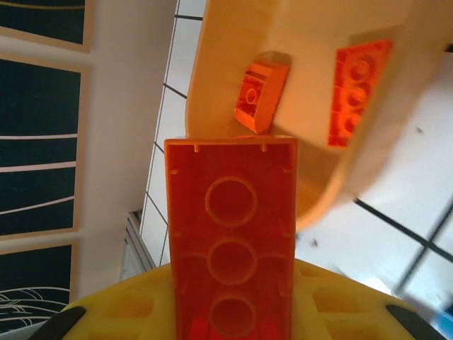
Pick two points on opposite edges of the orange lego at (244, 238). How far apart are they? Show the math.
True span ≈ 3.1 cm
Opposite edges: (169, 238), (294, 238)
Span in pixels = 294 - 169 = 125 px
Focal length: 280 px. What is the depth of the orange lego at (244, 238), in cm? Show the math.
Depth = focal length · true span / span in pixels = 280 · 3.1 / 125 = 6.9 cm
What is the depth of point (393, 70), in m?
0.111
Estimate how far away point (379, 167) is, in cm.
17.3
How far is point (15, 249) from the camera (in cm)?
51.0
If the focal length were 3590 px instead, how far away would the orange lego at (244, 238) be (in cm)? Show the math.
Depth = focal length · true span / span in pixels = 3590 · 3.1 / 125 = 89.0 cm
